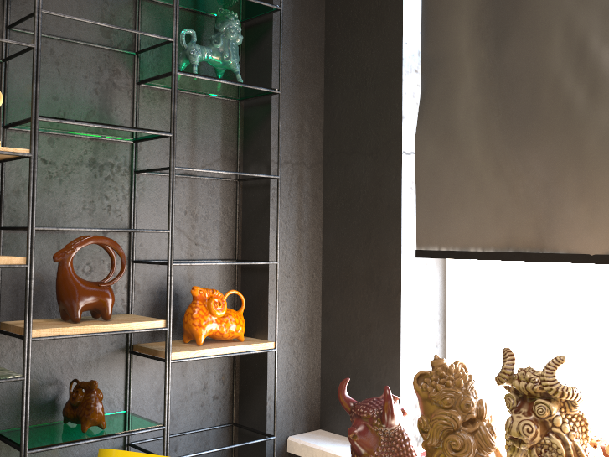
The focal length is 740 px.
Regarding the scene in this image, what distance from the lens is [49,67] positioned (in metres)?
2.55

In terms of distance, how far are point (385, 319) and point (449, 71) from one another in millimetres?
974

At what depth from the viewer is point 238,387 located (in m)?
3.11

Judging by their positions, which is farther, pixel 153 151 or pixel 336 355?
pixel 336 355

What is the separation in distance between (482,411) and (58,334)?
1.28 meters

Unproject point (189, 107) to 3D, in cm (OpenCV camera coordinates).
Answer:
(-46, -48, 294)

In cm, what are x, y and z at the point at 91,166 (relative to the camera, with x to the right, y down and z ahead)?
(-77, -22, 265)

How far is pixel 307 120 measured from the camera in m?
3.13

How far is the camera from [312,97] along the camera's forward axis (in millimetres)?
3154

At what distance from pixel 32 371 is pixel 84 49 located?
1.15 m

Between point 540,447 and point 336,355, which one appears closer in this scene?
point 540,447

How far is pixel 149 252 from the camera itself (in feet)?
9.25

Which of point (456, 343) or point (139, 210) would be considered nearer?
point (139, 210)

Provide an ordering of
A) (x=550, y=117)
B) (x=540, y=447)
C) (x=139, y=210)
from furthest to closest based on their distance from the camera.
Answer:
1. (x=139, y=210)
2. (x=550, y=117)
3. (x=540, y=447)

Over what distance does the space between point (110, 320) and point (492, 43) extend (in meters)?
1.63

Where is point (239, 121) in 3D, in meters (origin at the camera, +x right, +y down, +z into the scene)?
(-0.28, -0.45, 3.10)

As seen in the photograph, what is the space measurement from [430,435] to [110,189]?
1.47 meters

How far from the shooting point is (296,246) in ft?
10.1

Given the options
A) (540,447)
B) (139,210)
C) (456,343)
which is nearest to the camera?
(540,447)

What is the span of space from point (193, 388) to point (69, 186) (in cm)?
95

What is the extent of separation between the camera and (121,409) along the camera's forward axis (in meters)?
2.74

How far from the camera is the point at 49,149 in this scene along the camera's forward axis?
2.55m

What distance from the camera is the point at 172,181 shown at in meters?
2.57
